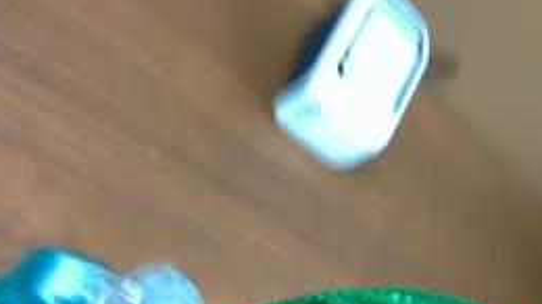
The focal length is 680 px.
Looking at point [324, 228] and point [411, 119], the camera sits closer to point [324, 228].
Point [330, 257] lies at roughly 56.2 centimetres from the camera.
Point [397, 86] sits 55.6 centimetres from the camera.
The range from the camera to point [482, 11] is 61.3 centimetres.
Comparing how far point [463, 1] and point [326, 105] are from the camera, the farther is point [463, 1].
